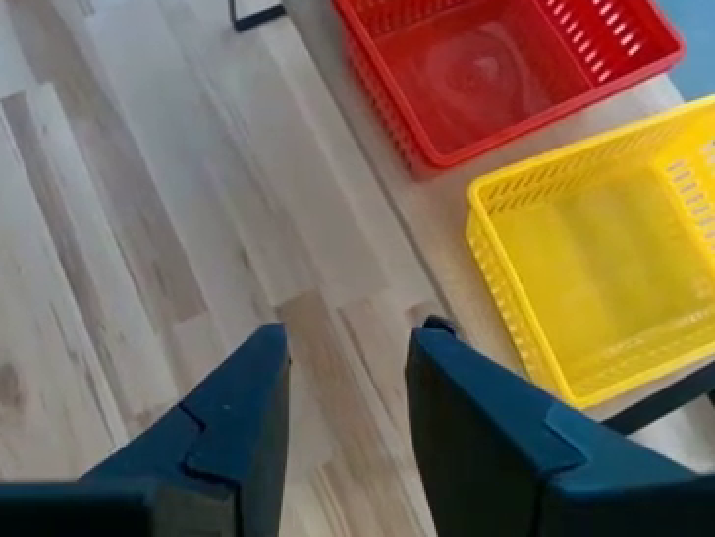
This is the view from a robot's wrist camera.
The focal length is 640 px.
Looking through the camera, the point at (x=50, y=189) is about 48cm away.
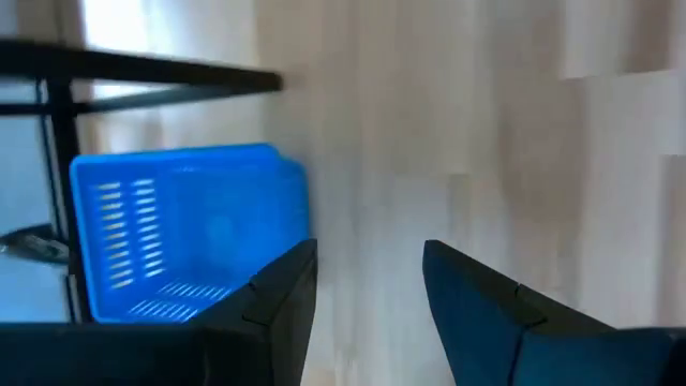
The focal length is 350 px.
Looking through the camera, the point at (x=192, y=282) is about 27cm away.
